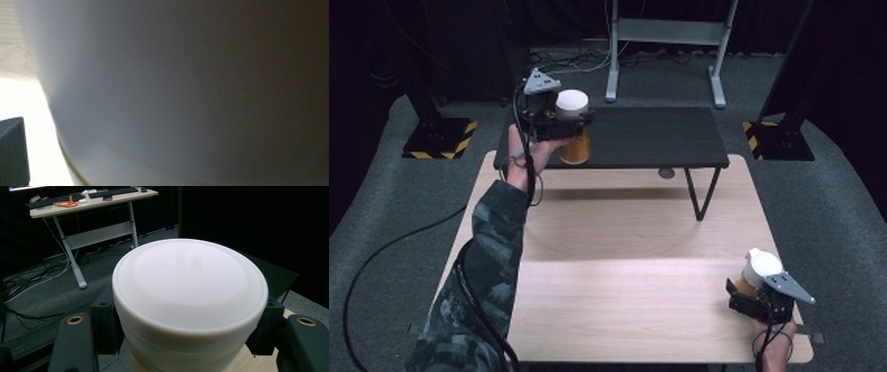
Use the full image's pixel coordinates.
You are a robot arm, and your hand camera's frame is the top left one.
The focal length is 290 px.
<question>Estimate depth: the spot at (13, 88). Report lengths in centimetres. Tell me briefly.</question>
<answer>Roughly 20 cm.</answer>
<question>What's the as-the-crow-flies distance from the spot at (32, 174) to the spot at (10, 103)? Report lengths in centimetres. Tell me briefly.</question>
<answer>6 cm or so.</answer>
<question>Tell me how far into the scene the spot at (10, 103) sits, measured from the camera. Report lengths in centimetres. Tell me briefly.</question>
<answer>Close to 19 cm.</answer>
<question>Quick one: depth of the spot at (32, 174)? Report lengths in centimetres. Tell me briefly.</question>
<answer>About 15 cm.</answer>
